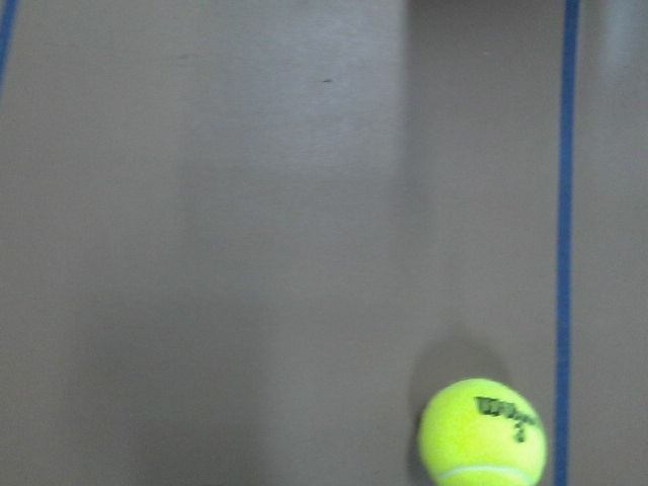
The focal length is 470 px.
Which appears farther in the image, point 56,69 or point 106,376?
point 56,69

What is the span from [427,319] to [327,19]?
224mm

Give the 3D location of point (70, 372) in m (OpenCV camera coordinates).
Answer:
(-0.163, 0.083, 0.298)

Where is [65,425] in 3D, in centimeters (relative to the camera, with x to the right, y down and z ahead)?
(-16.4, 11.6, 29.4)

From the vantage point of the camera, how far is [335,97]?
331 mm

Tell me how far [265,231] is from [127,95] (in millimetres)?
134

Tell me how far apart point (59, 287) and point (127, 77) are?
149 millimetres

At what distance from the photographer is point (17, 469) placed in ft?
0.95

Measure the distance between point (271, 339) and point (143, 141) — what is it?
160 millimetres

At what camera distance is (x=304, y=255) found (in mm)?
316

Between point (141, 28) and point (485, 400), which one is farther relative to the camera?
point (141, 28)

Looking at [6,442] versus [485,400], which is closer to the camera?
[485,400]

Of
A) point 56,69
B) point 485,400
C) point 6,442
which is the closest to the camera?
point 485,400

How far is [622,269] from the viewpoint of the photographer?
32.8 cm

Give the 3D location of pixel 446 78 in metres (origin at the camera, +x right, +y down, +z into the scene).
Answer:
(0.087, -0.118, 0.338)

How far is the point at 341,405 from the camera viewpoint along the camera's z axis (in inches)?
12.03

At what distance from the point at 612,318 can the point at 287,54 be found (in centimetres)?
29.3

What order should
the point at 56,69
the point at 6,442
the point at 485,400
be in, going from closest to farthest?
the point at 485,400
the point at 6,442
the point at 56,69

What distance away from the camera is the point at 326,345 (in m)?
0.31

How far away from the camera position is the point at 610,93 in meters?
0.34

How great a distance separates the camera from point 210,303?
1.013 ft

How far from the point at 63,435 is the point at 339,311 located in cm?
19.1

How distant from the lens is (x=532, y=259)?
1.065 feet
